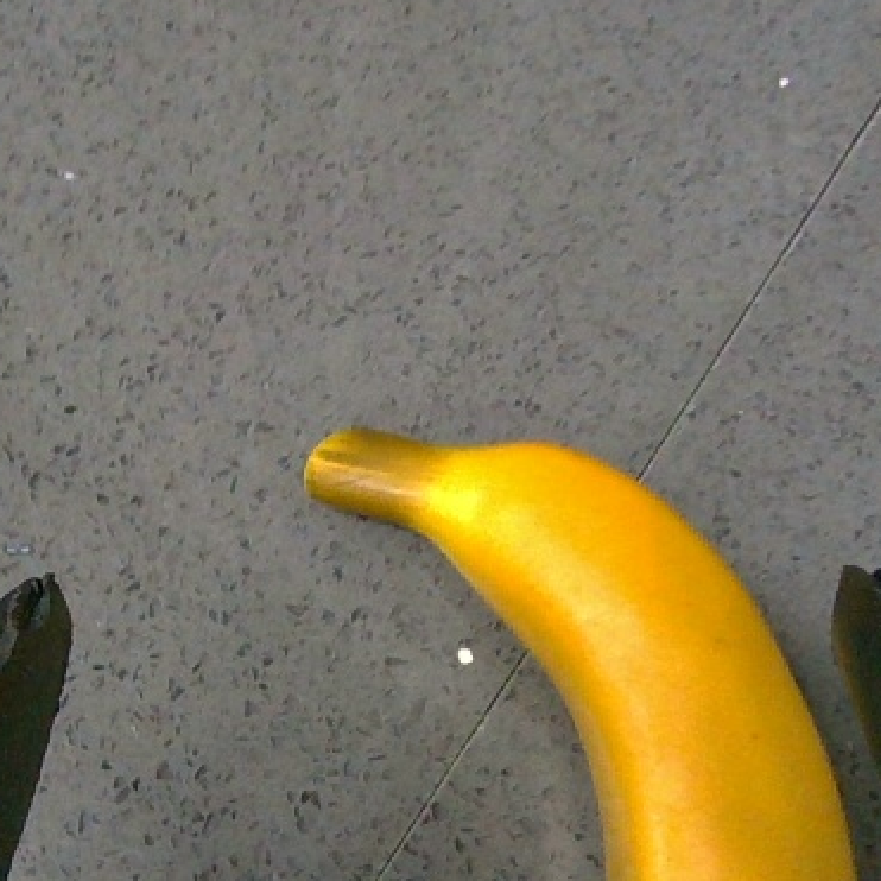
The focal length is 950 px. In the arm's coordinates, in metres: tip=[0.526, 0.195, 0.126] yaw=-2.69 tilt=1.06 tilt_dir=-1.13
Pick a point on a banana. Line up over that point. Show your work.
Banana: at (727, 846)
Going straight down, the gripper lands at: (370, 748)
Gap right in the picture: about 0.052 m
Gap up in the picture: about -0.019 m
Picture right, in the arm's axes = (cos(yaw), sin(yaw)) = (cos(-2.69), sin(-2.69)) = (-0.900, -0.436)
Picture up, in the arm's axes = (-sin(yaw), cos(yaw)) = (0.436, -0.900)
Move = gap right * picture right + gap up * picture up = 0.052 * (-0.900, -0.436) + (-0.019) * (0.436, -0.900) = (-0.055, -0.006) m
Goal = tip + move = (0.526, 0.195) + (-0.055, -0.006) = (0.471, 0.189) m
Length of the move = sqrt((-0.055)^2 + (-0.006)^2) = 0.055 m
Already lined up (within 0.02 m)? 0.055 >= 0.02, so no
